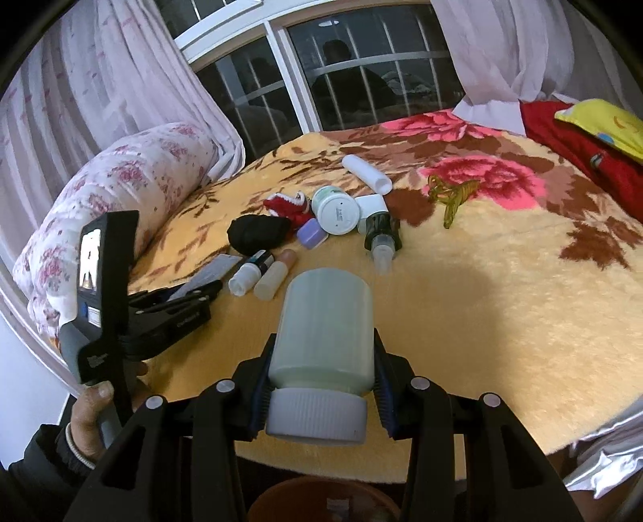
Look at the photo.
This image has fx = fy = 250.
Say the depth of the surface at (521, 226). 19.8cm.
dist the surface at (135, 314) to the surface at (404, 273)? 20.9cm.
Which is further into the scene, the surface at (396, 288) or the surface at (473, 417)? The surface at (396, 288).
